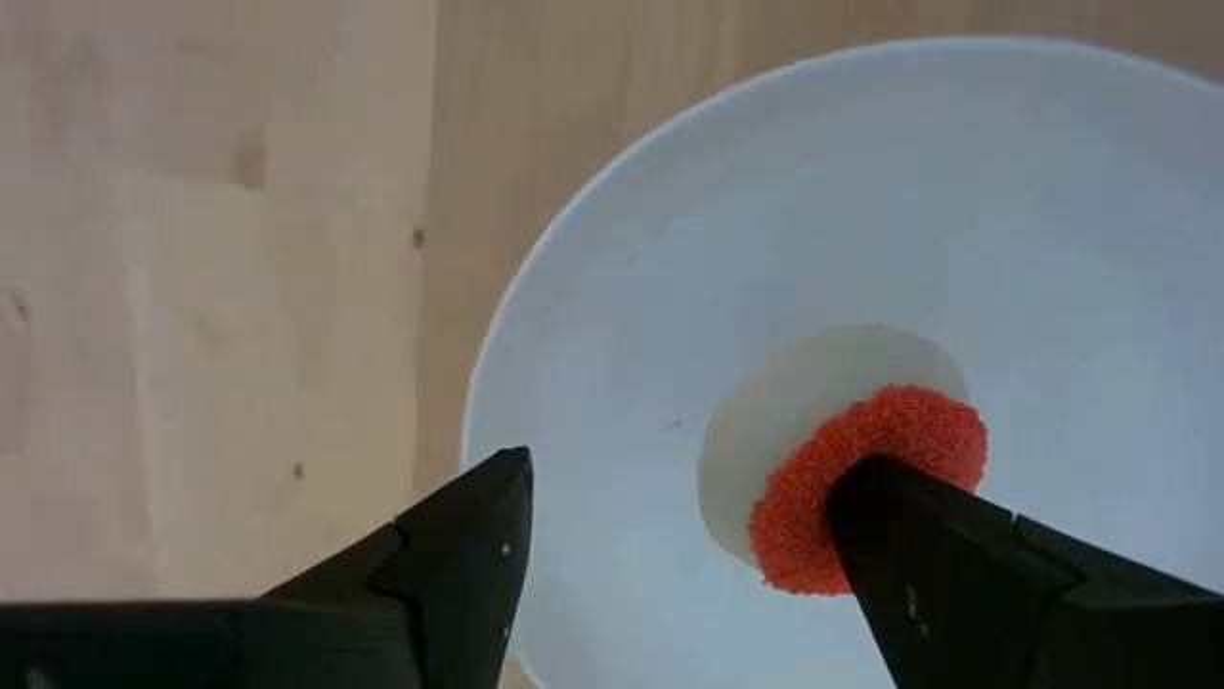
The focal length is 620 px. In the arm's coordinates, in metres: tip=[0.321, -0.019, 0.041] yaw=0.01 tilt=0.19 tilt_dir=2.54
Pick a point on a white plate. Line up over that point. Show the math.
White plate: at (953, 190)
Going straight down, the gripper lands at: (688, 379)
Offset right in the picture ≈ 0.058 m
Offset up in the picture ≈ 0.046 m
Picture right, in the arm's axes = (cos(yaw), sin(yaw)) = (cos(0.01), sin(0.01)) = (1.000, 0.010)
Picture up, in the arm's axes = (-sin(yaw), cos(yaw)) = (-0.010, 1.000)
Move = offset right × picture right + offset up × picture up = 0.058 × (1.000, 0.010) + 0.046 × (-0.010, 1.000) = (0.058, 0.047) m
Target = tip + move = (0.321, -0.019) + (0.058, 0.047) = (0.379, 0.028) m
Distance to move = √(0.058² + 0.047²) = 0.075 m
Already lined up (within 0.02 m)? 0.075 ≥ 0.02, so no
